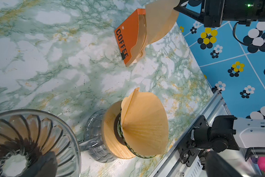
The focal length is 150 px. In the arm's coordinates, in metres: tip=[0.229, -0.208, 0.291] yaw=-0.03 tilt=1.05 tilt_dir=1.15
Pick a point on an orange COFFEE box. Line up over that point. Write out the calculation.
Orange COFFEE box: at (127, 38)
Going straight down, the gripper lands at: (79, 156)
Error right in the picture ≈ 0.140 m
Error up in the picture ≈ 0.284 m
Picture right, in the arm's axes = (cos(yaw), sin(yaw)) = (cos(-0.03), sin(-0.03)) = (1.000, -0.030)
Picture up, in the arm's axes = (-sin(yaw), cos(yaw)) = (0.030, 1.000)
Move = error right · picture right + error up · picture up = 0.140 · (1.000, -0.030) + 0.284 · (0.030, 1.000) = (0.149, 0.280) m
Target = tip + move = (0.229, -0.208) + (0.149, 0.280) = (0.378, 0.072) m
Length of the move = √(0.149² + 0.280²) = 0.317 m
Lined up already (within 0.02 m)? 0.317 ≥ 0.02, so no
